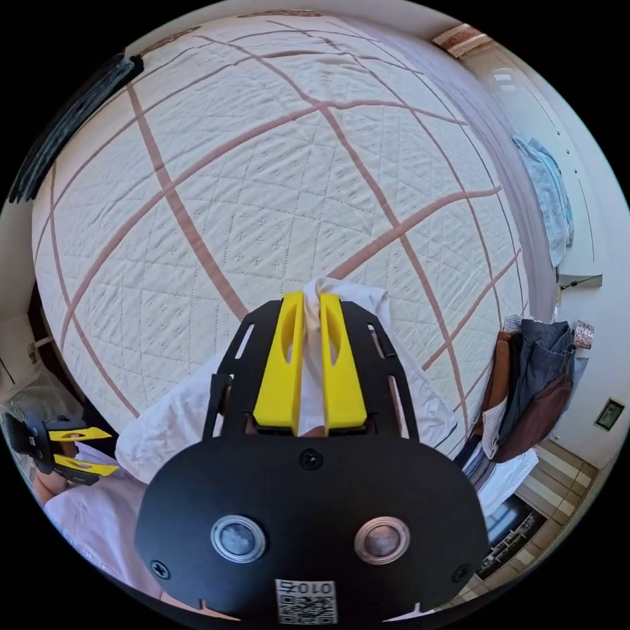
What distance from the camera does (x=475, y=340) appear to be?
0.298 meters

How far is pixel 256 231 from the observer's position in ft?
0.564

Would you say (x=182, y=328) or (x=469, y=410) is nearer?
(x=182, y=328)

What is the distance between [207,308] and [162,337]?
0.064m

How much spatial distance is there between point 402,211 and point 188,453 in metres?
0.294

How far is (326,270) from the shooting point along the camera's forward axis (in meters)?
0.197

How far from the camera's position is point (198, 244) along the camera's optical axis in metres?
0.158

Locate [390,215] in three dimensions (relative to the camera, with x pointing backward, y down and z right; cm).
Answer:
(-20.7, -12.7, 9.6)

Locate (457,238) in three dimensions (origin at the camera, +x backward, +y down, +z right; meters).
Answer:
(-0.244, -0.130, 0.239)

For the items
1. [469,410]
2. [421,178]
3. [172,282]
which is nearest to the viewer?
[172,282]

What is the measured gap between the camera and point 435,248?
0.233 m

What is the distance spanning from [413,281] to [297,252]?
0.159 metres

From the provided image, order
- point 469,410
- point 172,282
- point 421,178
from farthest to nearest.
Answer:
point 469,410 → point 421,178 → point 172,282

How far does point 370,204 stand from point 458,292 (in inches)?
8.23

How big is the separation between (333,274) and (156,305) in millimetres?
194

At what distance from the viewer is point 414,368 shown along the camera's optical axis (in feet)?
0.829

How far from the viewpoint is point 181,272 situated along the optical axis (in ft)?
0.517

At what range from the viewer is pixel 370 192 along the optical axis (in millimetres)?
195

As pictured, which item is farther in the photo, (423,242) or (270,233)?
(423,242)

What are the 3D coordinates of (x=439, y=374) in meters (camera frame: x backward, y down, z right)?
(-0.276, 0.104, 0.221)

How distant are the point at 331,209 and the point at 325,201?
11 mm

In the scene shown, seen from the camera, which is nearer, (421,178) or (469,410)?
(421,178)

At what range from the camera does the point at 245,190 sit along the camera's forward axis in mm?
161
